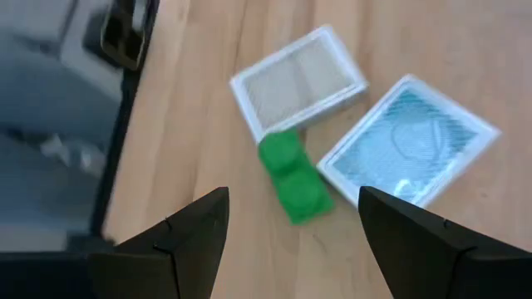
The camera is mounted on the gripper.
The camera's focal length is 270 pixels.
Operator: Where along the depth axis is the green block, counting from the camera?
Robot: About 16.5cm
Operator: What's the biggest dimension of the green block?
Robot: About 6.2cm
Operator: the green block broader than 1cm
(yes/no)
Robot: Yes
